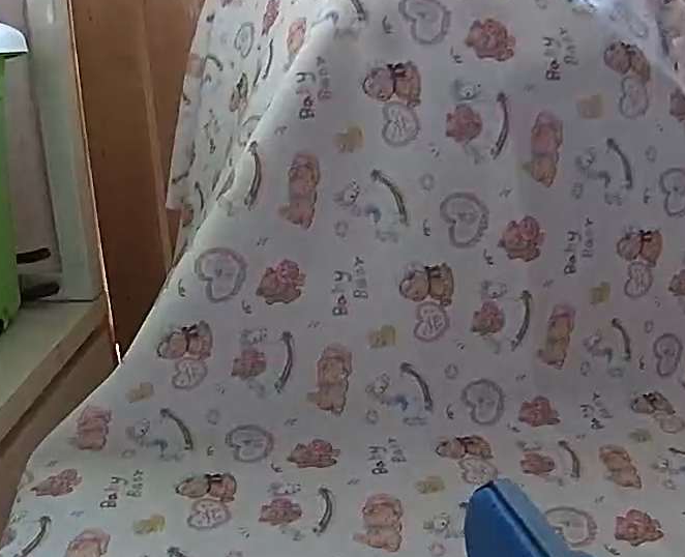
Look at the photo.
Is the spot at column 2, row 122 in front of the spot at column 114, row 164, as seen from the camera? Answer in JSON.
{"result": true}
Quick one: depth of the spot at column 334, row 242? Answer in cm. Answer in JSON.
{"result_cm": 41.8}
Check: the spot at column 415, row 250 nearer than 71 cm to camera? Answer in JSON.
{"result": true}
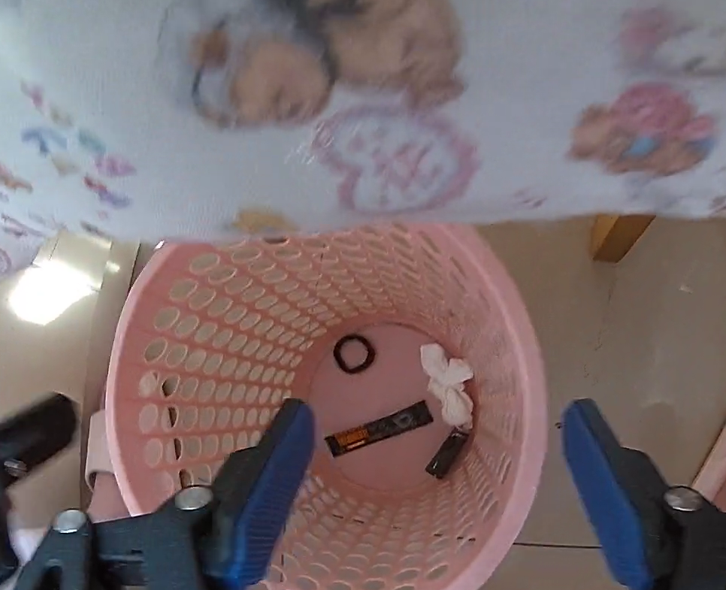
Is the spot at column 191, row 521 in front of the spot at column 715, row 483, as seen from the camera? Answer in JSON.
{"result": true}
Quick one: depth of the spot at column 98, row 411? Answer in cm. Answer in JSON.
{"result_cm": 46.9}
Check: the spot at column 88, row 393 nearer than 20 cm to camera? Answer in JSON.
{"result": false}
